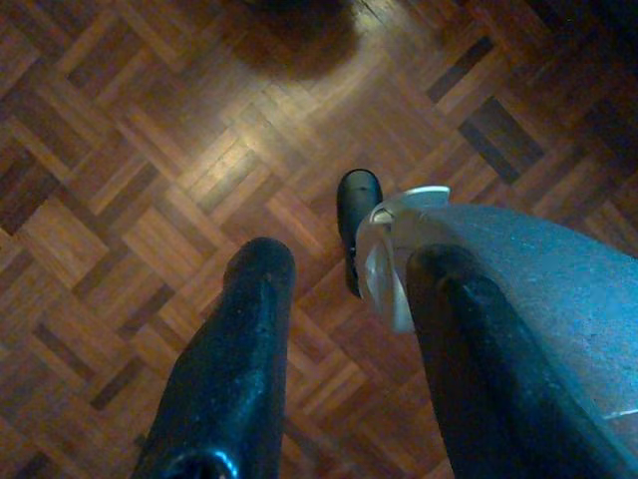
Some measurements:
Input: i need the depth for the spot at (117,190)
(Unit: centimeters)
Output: 64
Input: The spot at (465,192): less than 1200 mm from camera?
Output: Yep.
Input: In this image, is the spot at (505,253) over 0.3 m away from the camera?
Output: Nope.
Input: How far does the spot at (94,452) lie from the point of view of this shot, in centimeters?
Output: 69
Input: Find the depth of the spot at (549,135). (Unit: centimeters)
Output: 62
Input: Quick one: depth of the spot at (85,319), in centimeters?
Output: 66
